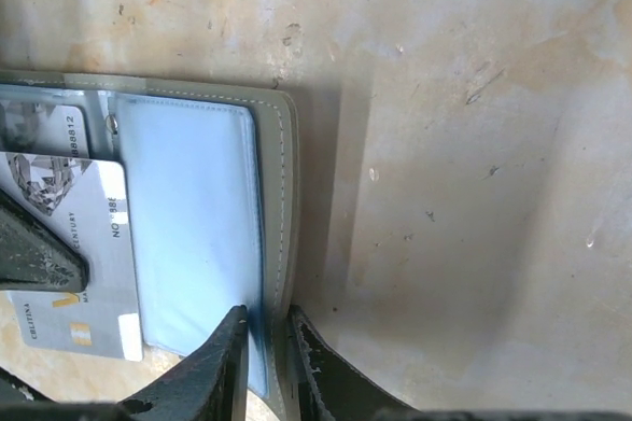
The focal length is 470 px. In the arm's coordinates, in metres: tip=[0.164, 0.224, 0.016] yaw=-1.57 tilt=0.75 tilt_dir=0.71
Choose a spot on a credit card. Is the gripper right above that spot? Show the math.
Credit card: at (66, 187)
Spot straight below the gripper: (267, 313)
Error right in the image ≈ -0.075 m
Error up in the image ≈ 0.035 m
Image right, in the arm's axes = (cos(yaw), sin(yaw)) = (cos(-1.57), sin(-1.57)) = (0.001, -1.000)
Image up, in the arm's axes = (-sin(yaw), cos(yaw)) = (1.000, 0.001)
Move = error right · image right + error up · image up = -0.075 · (0.001, -1.000) + 0.035 · (1.000, 0.001) = (0.035, 0.075) m
Target = tip + move = (0.164, 0.224) + (0.035, 0.075) = (0.199, 0.299) m
Distance to move = √(0.035² + 0.075²) = 0.083 m
Lined up (within 0.02 m)? 0.083 ≥ 0.02, so no
